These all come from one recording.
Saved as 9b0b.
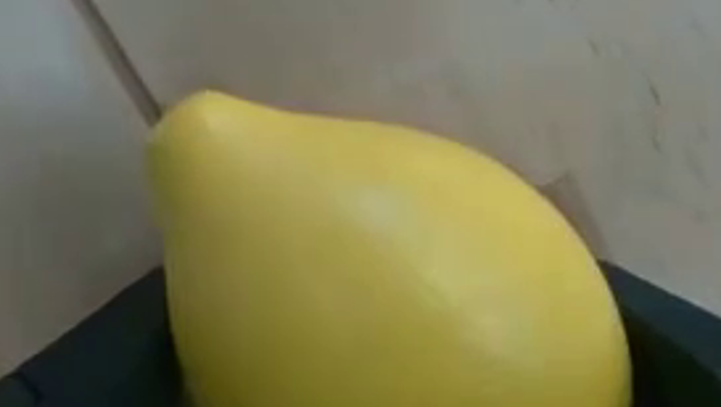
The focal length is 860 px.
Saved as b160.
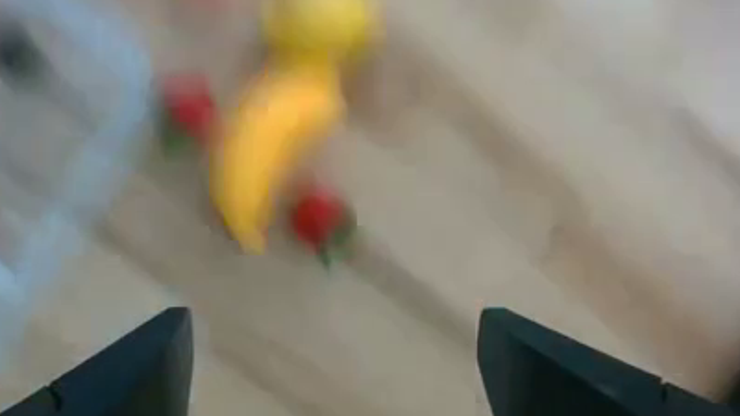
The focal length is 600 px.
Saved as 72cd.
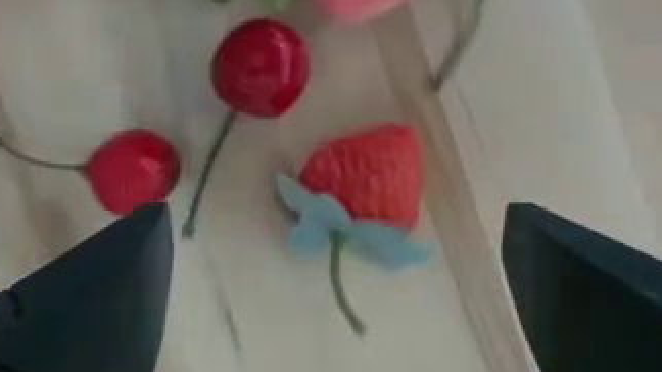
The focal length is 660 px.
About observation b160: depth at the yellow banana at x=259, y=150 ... 29.3 centimetres
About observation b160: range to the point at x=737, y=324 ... 38.8 centimetres
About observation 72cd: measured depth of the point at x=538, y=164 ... 18.8 centimetres
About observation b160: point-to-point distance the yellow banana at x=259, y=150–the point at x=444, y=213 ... 11.2 centimetres
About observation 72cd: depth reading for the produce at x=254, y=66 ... 16.2 centimetres
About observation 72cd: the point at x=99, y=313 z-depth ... 7.3 centimetres
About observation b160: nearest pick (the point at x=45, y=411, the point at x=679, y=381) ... the point at x=45, y=411
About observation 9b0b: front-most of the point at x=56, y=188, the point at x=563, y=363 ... the point at x=563, y=363
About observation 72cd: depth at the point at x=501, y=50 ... 18.2 centimetres
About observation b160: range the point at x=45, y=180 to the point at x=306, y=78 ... 14.3 centimetres
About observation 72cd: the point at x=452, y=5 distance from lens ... 18.0 centimetres
